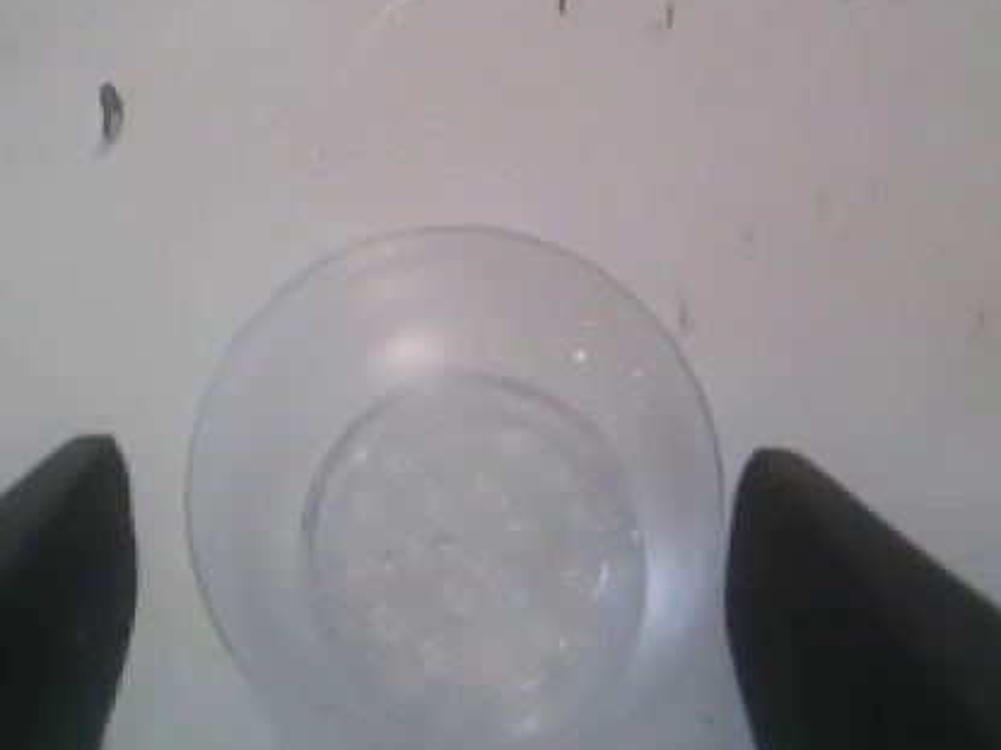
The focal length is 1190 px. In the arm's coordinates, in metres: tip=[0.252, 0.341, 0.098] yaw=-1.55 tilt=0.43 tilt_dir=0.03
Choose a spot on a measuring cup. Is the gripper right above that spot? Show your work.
Measuring cup: pixel (452, 495)
Where the gripper would land: (420, 474)
Error right in the picture ≈ 0.005 m
Error up in the picture ≈ -0.003 m
Picture right, in the arm's axes = (cos(yaw), sin(yaw)) = (cos(-1.55), sin(-1.55)) = (0.021, -1.000)
Picture up, in the arm's axes = (-sin(yaw), cos(yaw)) = (1.000, 0.021)
Move = error right × picture right + error up × picture up = 0.005 × (0.021, -1.000) + (-0.003) × (1.000, 0.021) = (-0.003, -0.005) m
New position = tip + move = (0.252, 0.341) + (-0.003, -0.005) = (0.249, 0.336) m
Distance to move = √((-0.003)² + (-0.005)²) = 0.006 m
Lined up (within 0.02 m)? 0.006 < 0.02, so yes
